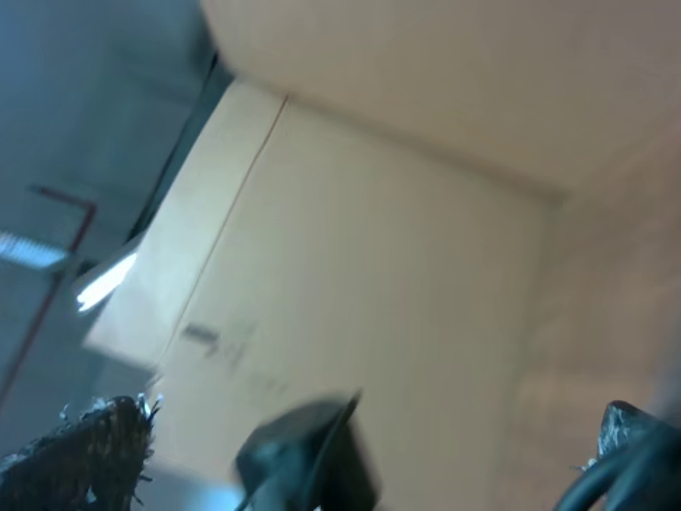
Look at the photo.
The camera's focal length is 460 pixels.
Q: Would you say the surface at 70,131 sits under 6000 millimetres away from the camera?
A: yes
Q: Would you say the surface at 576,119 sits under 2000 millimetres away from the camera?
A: yes
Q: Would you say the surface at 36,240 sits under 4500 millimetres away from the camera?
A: yes
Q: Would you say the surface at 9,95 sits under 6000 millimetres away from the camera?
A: yes
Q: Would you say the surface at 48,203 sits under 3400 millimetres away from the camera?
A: yes
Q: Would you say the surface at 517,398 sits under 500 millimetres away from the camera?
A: no
